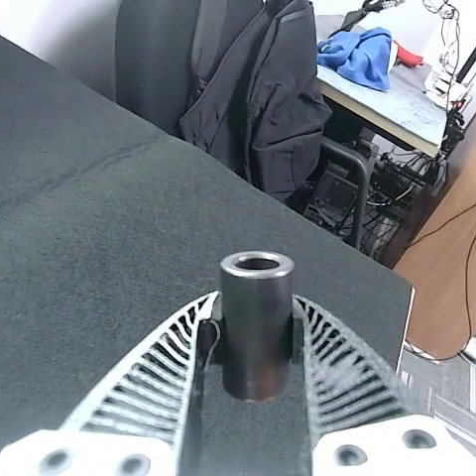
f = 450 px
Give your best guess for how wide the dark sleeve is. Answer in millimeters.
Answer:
19
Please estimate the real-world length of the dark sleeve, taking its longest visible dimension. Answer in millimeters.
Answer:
41
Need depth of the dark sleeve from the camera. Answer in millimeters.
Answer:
116
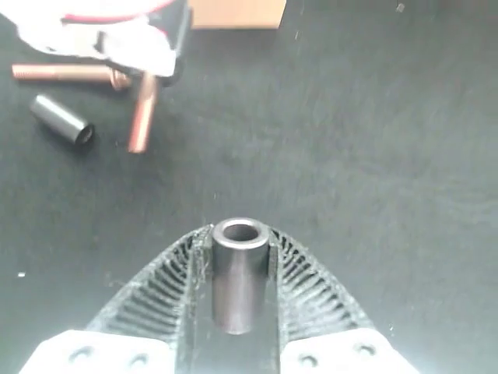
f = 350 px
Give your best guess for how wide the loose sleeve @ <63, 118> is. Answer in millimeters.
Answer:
17
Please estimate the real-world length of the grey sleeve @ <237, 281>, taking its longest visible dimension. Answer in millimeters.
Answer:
43
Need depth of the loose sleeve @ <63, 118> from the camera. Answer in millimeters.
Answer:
217
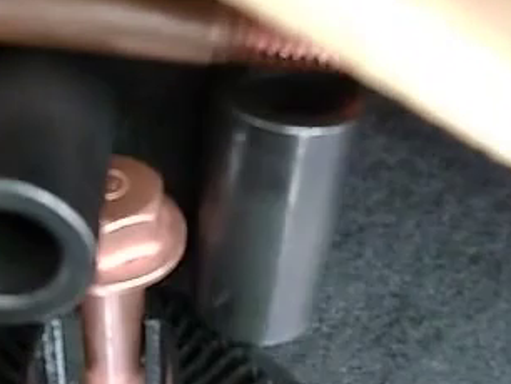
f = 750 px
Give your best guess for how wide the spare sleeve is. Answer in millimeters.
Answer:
18
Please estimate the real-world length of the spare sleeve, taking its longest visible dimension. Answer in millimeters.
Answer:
38
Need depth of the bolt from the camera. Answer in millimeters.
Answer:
100
